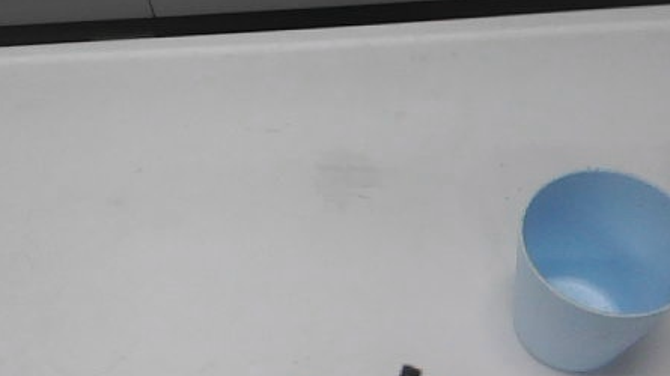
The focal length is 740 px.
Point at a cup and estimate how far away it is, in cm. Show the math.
Position in the image: (610, 247)
Opposite edges: (516, 333), (664, 192)
Size in the image = √((664 − 516)² + (333 − 192)²) = 204 px
True size ≈ 9.6 cm
Distance from the camera = focal length × true size ÷ size in the image = 740 × 9.6 ÷ 204 = 34.8 cm
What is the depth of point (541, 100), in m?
0.465
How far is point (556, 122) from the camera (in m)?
0.455
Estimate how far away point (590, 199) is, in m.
0.351
